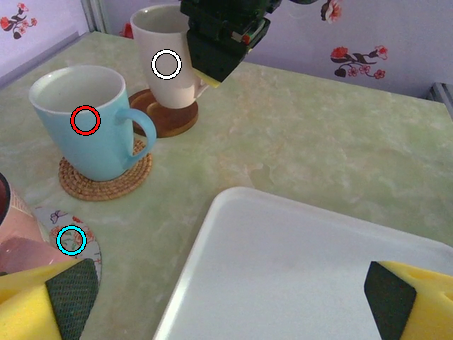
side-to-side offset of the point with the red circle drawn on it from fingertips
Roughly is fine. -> Left: 126 mm
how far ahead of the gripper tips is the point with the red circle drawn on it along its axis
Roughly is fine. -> About 159 mm
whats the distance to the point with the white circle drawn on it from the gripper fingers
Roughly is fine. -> About 259 mm
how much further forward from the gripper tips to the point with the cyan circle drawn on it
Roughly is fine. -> About 131 mm
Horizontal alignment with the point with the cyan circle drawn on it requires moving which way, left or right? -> Left
